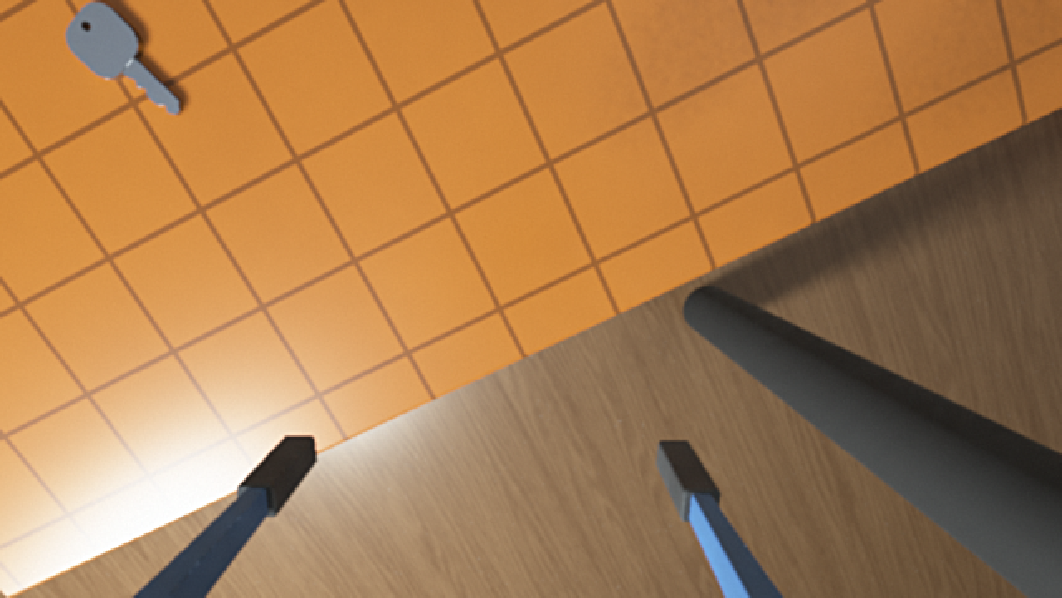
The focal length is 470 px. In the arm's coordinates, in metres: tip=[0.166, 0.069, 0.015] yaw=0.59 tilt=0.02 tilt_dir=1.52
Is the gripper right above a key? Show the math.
Key: pixel (115, 52)
Spot straight below the gripper: (501, 340)
Gap right in the picture ≈ -0.169 m
Gap up in the picture ≈ 0.129 m
Picture right, in the arm's axes = (cos(yaw), sin(yaw)) = (cos(0.59), sin(0.59)) = (0.831, 0.556)
Picture up, in the arm's axes = (-sin(yaw), cos(yaw)) = (-0.556, 0.831)
Move = gap right × picture right + gap up × picture up = -0.169 × (0.831, 0.556) + 0.129 × (-0.556, 0.831) = (-0.212, 0.013) m
Goal = tip + move = (0.166, 0.069) + (-0.212, 0.013) = (-0.046, 0.082) m
Distance to move = √((-0.212)² + 0.013²) = 0.212 m
Lined up (within 0.02 m)? 0.212 ≥ 0.02, so no
